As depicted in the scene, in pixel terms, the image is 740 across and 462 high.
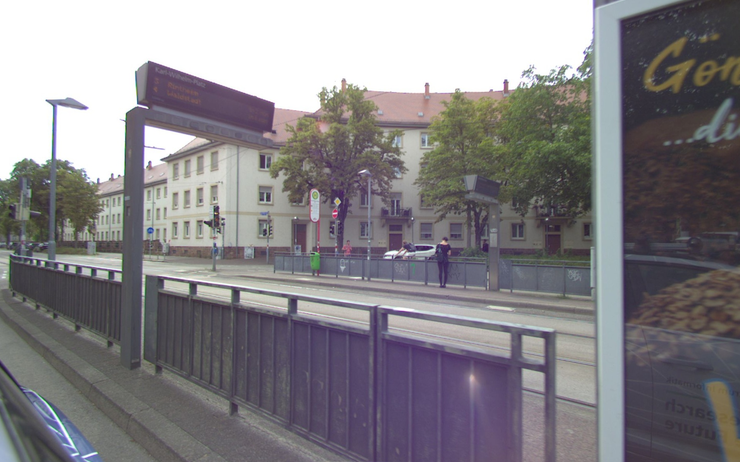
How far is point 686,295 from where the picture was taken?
864cm

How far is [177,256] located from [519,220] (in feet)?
113

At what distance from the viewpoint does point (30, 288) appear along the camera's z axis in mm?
7660

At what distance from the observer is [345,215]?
34.2m

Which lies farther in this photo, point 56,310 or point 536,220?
point 536,220

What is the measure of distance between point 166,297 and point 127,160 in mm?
7741

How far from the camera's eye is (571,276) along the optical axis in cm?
1024

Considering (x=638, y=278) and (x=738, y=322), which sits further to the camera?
(x=638, y=278)

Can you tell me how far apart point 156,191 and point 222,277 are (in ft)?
160

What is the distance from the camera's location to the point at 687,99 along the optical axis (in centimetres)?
124

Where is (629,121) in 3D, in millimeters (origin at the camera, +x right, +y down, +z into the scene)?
(869, -357, 1307)

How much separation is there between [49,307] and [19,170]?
63326 millimetres

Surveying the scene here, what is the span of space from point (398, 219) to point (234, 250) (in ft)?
52.0

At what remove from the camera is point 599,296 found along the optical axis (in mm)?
10976

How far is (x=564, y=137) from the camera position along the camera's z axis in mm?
21060

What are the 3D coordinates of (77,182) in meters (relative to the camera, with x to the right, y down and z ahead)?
(-38.10, -6.19, 49.76)

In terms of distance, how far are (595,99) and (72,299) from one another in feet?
22.8

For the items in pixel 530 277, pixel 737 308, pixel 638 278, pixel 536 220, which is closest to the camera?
pixel 737 308

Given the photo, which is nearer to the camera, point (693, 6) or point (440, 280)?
point (693, 6)

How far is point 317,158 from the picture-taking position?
29.9 m

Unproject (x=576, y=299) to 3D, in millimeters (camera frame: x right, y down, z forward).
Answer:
(5008, 1612, 9464)

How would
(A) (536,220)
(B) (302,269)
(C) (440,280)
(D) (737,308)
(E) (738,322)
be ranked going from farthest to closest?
(A) (536,220), (B) (302,269), (C) (440,280), (D) (737,308), (E) (738,322)

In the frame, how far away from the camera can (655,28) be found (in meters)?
1.25
